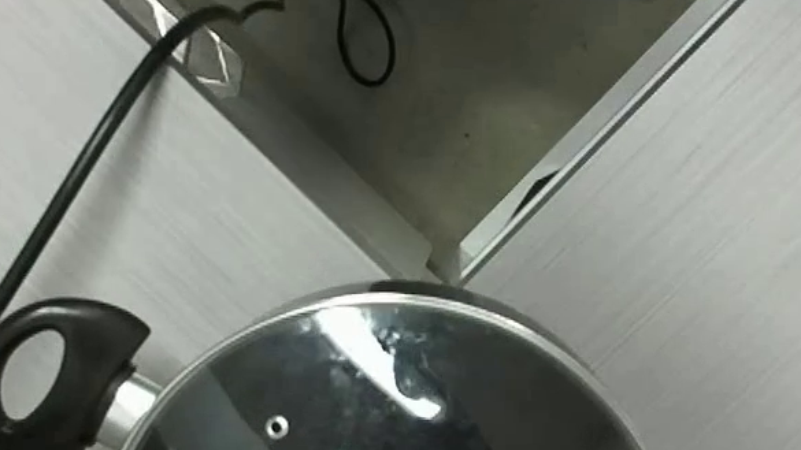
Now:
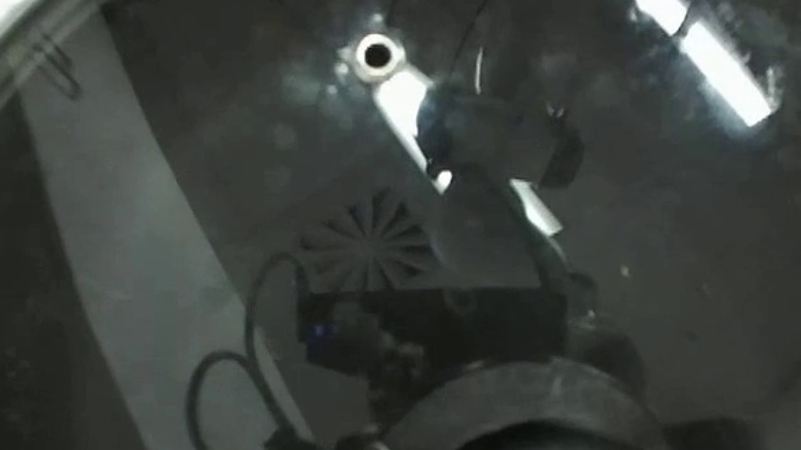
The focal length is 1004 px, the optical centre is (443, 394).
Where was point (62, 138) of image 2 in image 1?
out of view
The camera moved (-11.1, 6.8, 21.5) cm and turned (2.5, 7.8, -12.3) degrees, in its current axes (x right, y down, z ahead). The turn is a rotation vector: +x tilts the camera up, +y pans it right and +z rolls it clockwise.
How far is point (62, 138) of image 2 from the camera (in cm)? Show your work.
In image 1: out of view, so can't triangulate
Estimated depth ≈ 18.6 cm
